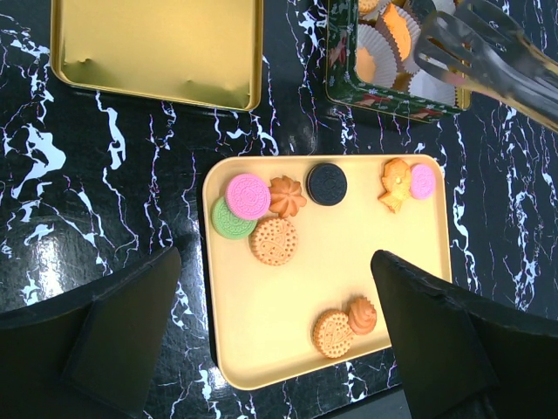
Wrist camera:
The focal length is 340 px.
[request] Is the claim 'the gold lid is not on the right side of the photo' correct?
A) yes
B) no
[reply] A
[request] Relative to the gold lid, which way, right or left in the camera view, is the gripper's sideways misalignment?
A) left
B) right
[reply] B
